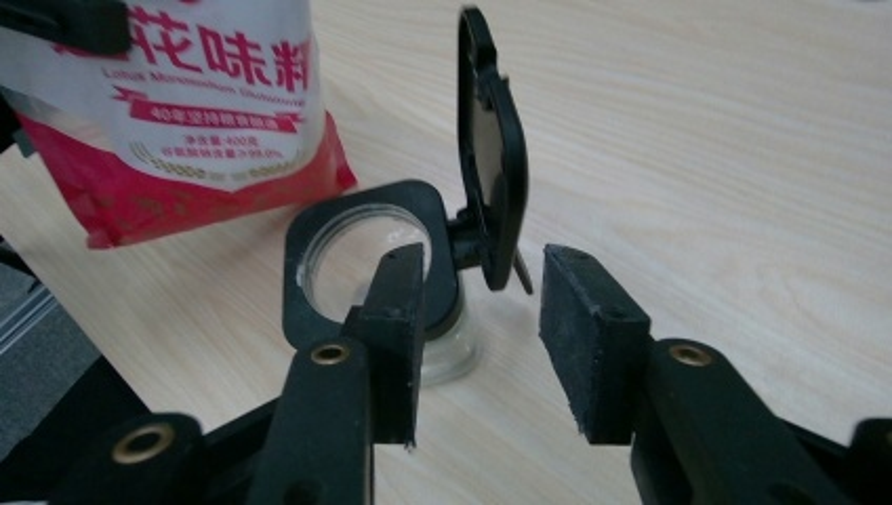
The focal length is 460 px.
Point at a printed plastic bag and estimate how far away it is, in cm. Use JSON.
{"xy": [181, 131], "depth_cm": 20.0}
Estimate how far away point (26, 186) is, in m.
0.39
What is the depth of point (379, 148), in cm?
33.3
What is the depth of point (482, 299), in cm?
26.2
